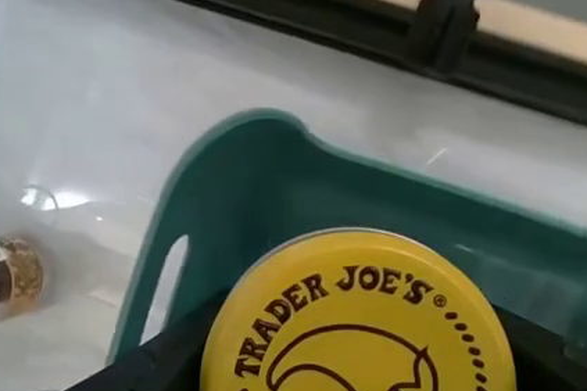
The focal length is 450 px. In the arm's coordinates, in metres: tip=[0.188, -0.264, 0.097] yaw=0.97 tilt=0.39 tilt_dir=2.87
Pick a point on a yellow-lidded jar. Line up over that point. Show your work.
Yellow-lidded jar: pixel (355, 359)
Spot straight below the gripper: (342, 304)
Error right in the picture ≈ 0.003 m
Error up in the picture ≈ -0.001 m
Picture right, in the arm's axes = (cos(yaw), sin(yaw)) = (cos(0.97), sin(0.97)) = (0.565, 0.825)
Picture up, in the arm's axes = (-sin(yaw), cos(yaw)) = (-0.825, 0.565)
Move = error right × picture right + error up × picture up = 0.003 × (0.565, 0.825) + (-0.001) × (-0.825, 0.565) = (0.003, 0.002) m
Target = tip + move = (0.188, -0.264) + (0.003, 0.002) = (0.191, -0.262) m
Length of the move = √(0.003² + 0.002²) = 0.004 m
Lined up already (within 0.02 m)? 0.004 < 0.02, so yes
